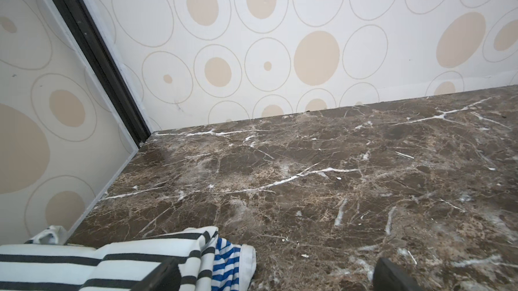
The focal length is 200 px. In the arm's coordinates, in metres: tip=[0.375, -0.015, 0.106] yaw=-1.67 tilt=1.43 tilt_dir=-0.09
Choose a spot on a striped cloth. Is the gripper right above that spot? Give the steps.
Striped cloth: at (60, 283)
Where the gripper would land: below the picture
Offset right in the picture ≈ -0.173 m
Offset up in the picture ≈ 0.022 m
Picture right, in the arm's axes = (cos(yaw), sin(yaw)) = (cos(-1.67), sin(-1.67)) = (-0.099, -0.995)
Picture up, in the arm's axes = (-sin(yaw), cos(yaw)) = (0.995, -0.099)
Move = offset right × picture right + offset up × picture up = -0.173 × (-0.099, -0.995) + 0.022 × (0.995, -0.099) = (0.039, 0.170) m
Goal = tip + move = (0.375, -0.015) + (0.039, 0.170) = (0.414, 0.155) m
Distance to move = √(0.039² + 0.170²) = 0.174 m
Lined up (within 0.02 m)? 0.174 ≥ 0.02, so no
